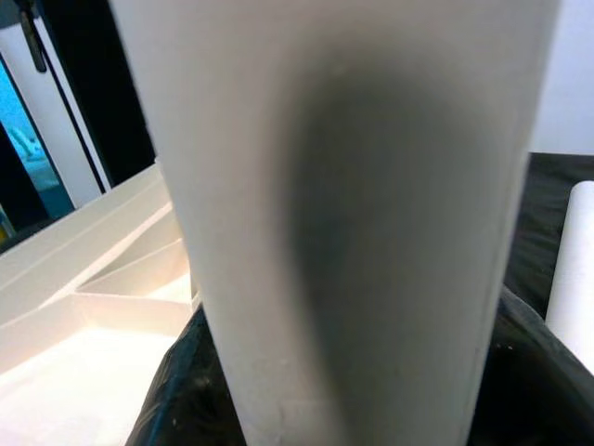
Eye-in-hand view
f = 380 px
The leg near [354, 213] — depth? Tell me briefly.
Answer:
Somewhere near 4.6 cm.
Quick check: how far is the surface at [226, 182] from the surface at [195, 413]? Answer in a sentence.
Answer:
The distance is about 3.6 cm.
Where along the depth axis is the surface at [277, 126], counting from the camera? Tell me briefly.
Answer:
Somewhere near 4.3 cm.
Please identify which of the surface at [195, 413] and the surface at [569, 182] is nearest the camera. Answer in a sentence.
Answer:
That's the surface at [195, 413].
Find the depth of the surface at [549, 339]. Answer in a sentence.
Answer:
That's 6.3 cm.
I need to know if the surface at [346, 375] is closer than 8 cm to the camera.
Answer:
Yep
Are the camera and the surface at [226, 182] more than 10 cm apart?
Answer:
Nope
